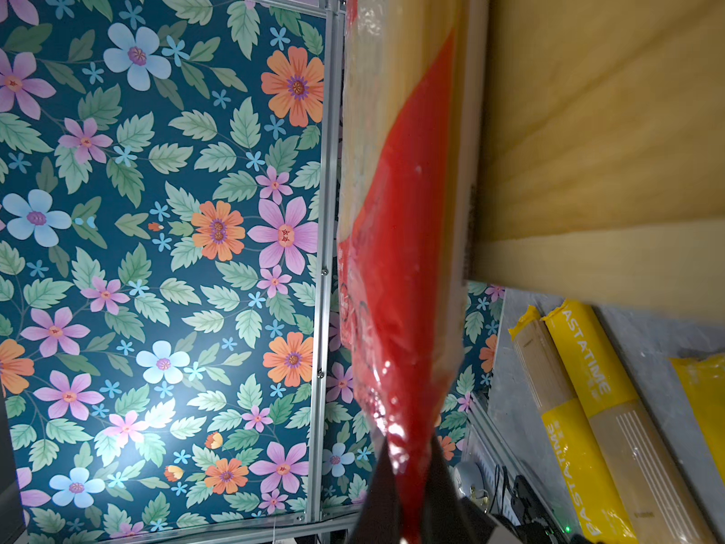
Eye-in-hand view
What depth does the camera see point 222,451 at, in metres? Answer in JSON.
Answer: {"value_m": 0.730}
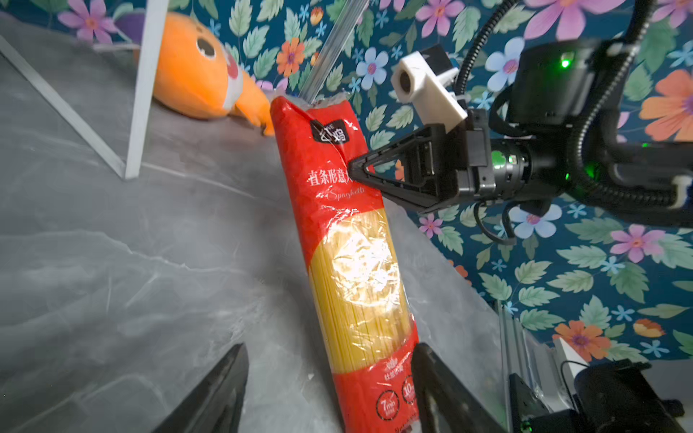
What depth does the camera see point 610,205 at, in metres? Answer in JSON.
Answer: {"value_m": 0.188}
